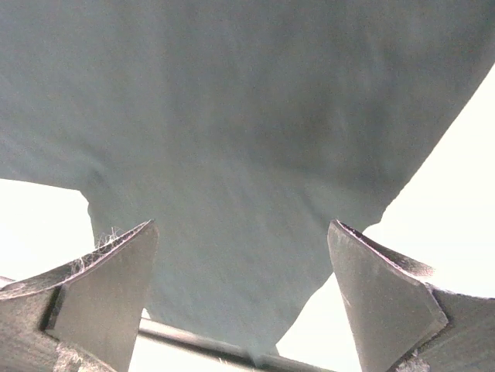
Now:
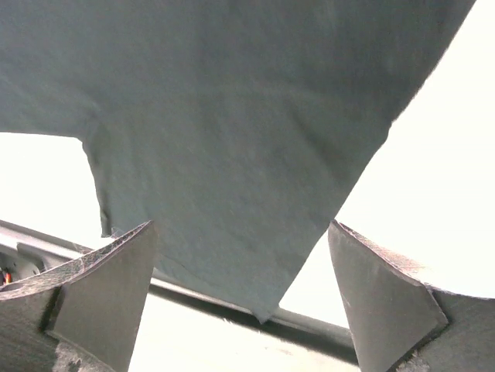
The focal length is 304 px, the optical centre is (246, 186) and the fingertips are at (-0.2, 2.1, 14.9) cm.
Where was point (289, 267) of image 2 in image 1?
[287, 317]
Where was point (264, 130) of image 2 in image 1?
[274, 203]
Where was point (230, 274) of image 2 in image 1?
[229, 322]
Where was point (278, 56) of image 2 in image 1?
[293, 147]
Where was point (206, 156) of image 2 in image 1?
[214, 219]
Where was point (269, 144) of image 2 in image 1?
[278, 215]
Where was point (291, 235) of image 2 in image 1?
[291, 290]
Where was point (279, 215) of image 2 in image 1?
[281, 274]
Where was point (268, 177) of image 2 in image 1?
[274, 241]
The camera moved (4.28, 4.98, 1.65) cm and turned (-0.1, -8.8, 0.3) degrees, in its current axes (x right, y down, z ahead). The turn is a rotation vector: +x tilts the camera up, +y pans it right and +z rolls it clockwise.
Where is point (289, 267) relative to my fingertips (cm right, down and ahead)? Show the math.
Same point in image 1: (287, 317)
Lens distortion: small
Corrected for the turn = (287, 317) rotated by (0.1, 8.8, -0.3) degrees = (337, 320)
Shift in y = 320 - 267 = 53 px
Pixels from centre = 320 - 186 = 134 px
Depth = (focal length * move down - pixels from centre * move ahead) / shift = (304 * 4.98 - 134 * 1.65) / 53 = (1513.92 - 221.1) / 53 = 1292.82 / 53 = 24.4 cm
Right of the camera = (x - centre x) * depth / focal length = (289 - 246) * 24.4 / 304 = 3.5 cm
Down from the camera = (y - centre y) * depth / focal length = (267 - 186) * 24.4 / 304 = 6.5 cm
From the fingertips = (right, down, depth) - fingertips = (3.5, 6.5, 24.4) - (-0.2, 2.1, 14.9) = (3.7, 4.4, 9.5) cm
Between the fingers? no
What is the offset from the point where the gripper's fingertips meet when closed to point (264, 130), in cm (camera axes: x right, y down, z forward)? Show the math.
Same point in image 1: (274, 203)
Lens distortion: small
Corrected for the turn = (274, 203) rotated by (0.1, 8.8, -0.3) degrees = (322, 203)
Shift in y = 203 - 130 = 73 px
Pixels from centre = 203 - 186 = 17 px
Depth = (focal length * move down - pixels from centre * move ahead) / shift = (304 * 4.98 - 17 * 1.65) / 73 = (1513.92 - 28.05) / 73 = 1485.87 / 73 = 20.4 cm
Right of the camera = (x - centre x) * depth / focal length = (264 - 246) * 20.4 / 304 = 1.2 cm
Down from the camera = (y - centre y) * depth / focal length = (130 - 186) * 20.4 / 304 = -3.8 cm
From the fingertips = (right, down, depth) - fingertips = (1.2, -3.8, 20.4) - (-0.2, 2.1, 14.9) = (1.4, -5.9, 5.5) cm
Between the fingers? no
